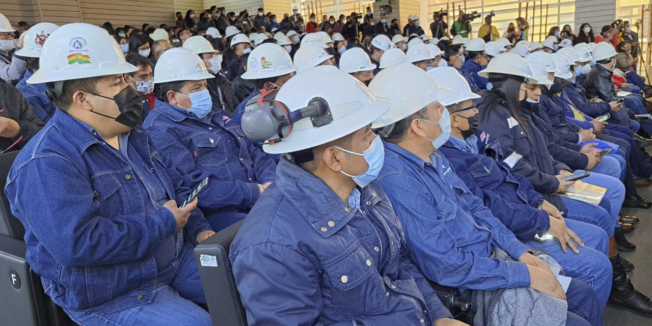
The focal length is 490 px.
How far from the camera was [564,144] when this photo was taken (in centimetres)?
441

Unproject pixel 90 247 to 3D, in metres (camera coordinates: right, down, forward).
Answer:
(-0.82, 0.29, 1.70)

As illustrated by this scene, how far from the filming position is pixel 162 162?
2.32 metres

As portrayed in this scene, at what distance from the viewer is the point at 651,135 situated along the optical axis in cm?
683

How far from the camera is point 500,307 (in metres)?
1.98

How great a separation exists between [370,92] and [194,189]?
130cm

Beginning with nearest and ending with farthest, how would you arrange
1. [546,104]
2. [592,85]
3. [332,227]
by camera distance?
[332,227], [546,104], [592,85]

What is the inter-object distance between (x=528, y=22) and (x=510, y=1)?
1404mm

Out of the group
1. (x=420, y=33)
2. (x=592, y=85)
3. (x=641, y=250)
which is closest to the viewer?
(x=641, y=250)

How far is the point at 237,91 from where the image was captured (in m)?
5.98

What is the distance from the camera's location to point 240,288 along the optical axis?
1.43 meters

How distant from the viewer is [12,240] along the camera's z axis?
2164 mm

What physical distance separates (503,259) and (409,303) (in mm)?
736

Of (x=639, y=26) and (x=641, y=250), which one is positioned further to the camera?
(x=639, y=26)

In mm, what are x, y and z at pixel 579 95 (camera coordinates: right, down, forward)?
(3286, -873, 6316)

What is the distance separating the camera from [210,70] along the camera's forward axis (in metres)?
5.31

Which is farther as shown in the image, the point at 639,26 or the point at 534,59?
the point at 639,26

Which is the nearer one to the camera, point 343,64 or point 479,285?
point 479,285

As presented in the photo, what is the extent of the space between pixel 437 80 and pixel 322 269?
5.82ft

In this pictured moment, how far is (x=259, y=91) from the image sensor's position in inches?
154

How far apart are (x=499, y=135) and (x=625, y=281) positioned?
1.19 m

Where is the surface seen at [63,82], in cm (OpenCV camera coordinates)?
(-104, -32, 193)

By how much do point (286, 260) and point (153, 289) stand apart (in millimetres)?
831
